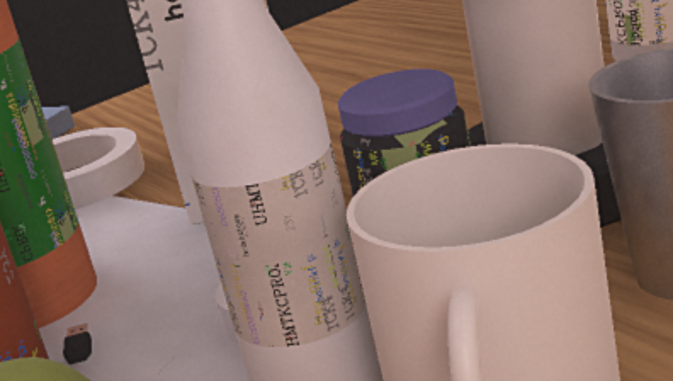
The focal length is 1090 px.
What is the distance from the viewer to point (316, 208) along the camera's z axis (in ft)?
1.453

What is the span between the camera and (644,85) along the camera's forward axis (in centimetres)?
52.8

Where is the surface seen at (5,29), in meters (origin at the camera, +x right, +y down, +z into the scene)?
(-0.178, -0.087, 0.575)

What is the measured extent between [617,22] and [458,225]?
15.15 inches

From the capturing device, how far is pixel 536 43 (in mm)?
574

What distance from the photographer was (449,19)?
1020 mm

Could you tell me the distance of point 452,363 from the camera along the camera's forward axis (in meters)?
0.365

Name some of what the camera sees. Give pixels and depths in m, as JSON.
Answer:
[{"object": "bottle", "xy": [264, 172], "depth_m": 0.428}]

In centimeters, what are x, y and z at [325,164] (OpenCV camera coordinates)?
(-0.5, -1.1, 44.5)

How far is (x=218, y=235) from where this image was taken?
44.9 centimetres

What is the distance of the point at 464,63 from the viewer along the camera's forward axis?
893 millimetres

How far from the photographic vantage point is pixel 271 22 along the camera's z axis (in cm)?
43.1
